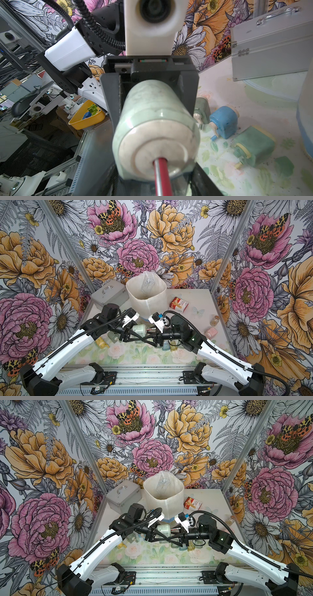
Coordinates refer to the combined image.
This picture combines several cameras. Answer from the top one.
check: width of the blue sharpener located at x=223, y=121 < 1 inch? No.
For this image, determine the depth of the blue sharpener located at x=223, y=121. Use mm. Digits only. 316
